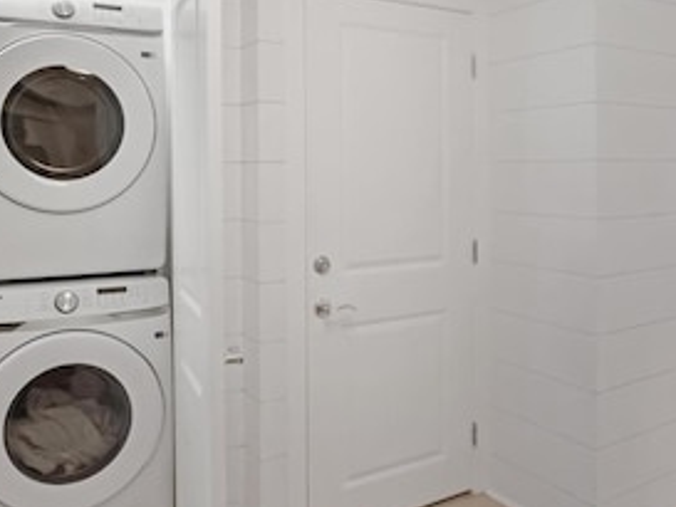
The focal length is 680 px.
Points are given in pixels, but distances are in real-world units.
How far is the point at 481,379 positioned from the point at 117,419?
56.7 inches

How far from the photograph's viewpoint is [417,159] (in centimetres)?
261

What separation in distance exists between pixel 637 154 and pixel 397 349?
1.16 meters

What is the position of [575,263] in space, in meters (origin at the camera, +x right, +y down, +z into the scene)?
(0.85, 0.02, 2.48)

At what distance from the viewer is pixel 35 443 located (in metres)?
2.31

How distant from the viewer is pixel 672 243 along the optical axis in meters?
2.68

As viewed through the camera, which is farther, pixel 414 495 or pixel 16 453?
pixel 414 495

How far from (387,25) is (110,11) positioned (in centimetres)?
101

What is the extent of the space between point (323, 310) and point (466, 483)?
3.44 feet

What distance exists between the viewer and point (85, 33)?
7.34 feet

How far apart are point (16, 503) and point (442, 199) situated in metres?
1.81

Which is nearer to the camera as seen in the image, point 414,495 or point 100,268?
point 100,268

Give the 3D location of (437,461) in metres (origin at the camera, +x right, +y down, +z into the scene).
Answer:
(0.39, 0.80, 2.84)

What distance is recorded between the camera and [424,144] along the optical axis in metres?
2.62

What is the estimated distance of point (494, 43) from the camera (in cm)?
271

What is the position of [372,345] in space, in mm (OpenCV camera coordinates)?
(128, 326, 2610)

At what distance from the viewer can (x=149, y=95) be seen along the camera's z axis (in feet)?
7.75

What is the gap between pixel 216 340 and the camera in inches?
68.9

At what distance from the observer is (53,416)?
7.67ft

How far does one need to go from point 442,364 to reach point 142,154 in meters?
1.43

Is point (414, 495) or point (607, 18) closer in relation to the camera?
point (607, 18)
